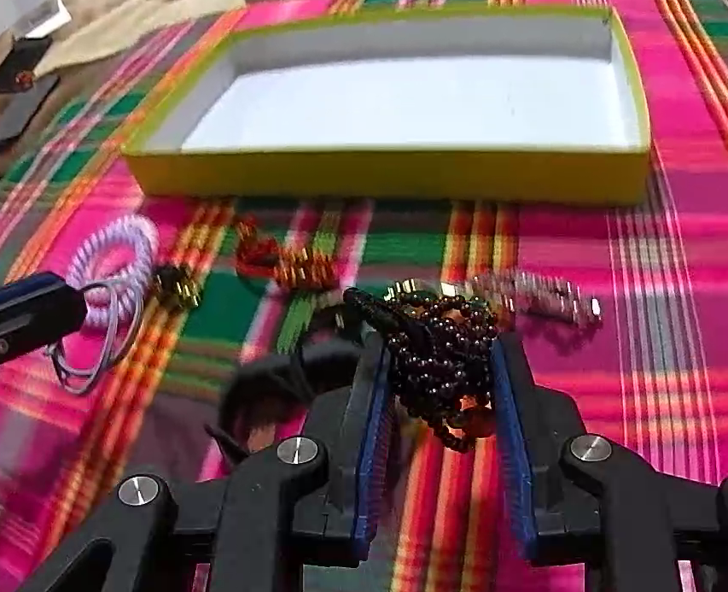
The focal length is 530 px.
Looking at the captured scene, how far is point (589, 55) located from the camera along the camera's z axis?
28.7 centimetres

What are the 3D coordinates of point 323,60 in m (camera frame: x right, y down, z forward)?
(-0.032, -0.167, 0.351)

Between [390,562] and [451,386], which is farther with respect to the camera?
[390,562]

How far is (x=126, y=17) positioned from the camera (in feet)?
2.318

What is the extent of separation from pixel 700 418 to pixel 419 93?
23.7 cm

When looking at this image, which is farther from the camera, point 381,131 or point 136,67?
point 136,67

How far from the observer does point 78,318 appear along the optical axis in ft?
0.588

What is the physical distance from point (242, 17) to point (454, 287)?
0.396 metres

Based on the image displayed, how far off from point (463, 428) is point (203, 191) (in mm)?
218

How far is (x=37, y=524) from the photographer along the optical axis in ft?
0.592

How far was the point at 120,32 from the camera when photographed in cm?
68.9

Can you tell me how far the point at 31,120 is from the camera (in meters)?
0.593

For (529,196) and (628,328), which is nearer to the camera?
(628,328)

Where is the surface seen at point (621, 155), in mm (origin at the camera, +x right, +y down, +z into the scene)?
(104, -56, 190)

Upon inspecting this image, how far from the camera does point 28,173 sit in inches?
14.39

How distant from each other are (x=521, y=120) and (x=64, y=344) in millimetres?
271

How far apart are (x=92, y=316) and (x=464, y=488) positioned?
7.51 inches

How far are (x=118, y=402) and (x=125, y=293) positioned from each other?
0.056 metres

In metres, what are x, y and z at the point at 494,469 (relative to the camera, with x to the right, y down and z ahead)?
(0.041, 0.058, 0.162)

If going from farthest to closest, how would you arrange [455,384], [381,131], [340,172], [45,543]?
[381,131] → [340,172] → [45,543] → [455,384]

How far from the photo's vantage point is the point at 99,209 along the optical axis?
1.001 feet

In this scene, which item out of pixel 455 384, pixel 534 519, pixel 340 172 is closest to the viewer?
pixel 534 519

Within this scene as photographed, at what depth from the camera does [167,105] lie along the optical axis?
1.014ft
